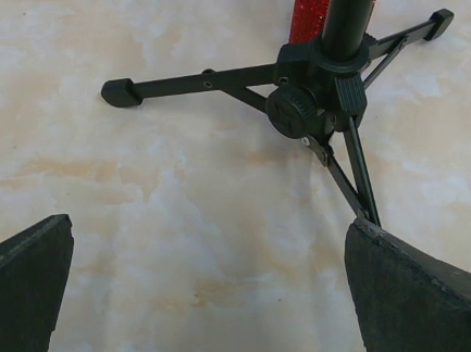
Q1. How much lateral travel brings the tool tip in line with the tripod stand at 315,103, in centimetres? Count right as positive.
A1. 4.4

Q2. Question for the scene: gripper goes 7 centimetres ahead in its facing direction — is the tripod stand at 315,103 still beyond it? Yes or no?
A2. no

